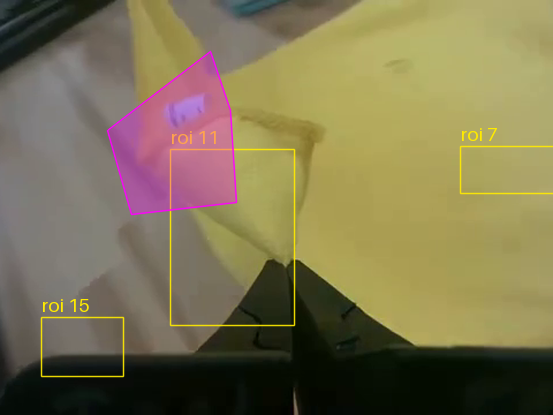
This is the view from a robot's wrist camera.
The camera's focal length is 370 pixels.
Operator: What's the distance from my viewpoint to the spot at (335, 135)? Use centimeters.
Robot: Somewhere near 27 cm.
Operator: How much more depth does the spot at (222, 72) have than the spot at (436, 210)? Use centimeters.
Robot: 13 cm, approximately.
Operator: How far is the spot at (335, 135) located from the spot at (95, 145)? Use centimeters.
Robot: Looks like 22 cm.
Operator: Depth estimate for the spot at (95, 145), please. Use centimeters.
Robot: Somewhere near 33 cm.
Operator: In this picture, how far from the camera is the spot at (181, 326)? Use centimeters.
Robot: 21 cm or so.
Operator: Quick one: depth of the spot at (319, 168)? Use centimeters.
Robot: Around 25 cm.
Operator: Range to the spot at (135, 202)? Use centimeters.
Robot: It's 28 cm away.
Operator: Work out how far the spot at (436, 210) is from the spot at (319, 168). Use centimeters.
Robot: The distance is about 8 cm.
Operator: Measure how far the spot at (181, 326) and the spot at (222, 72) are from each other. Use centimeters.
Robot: roughly 24 cm
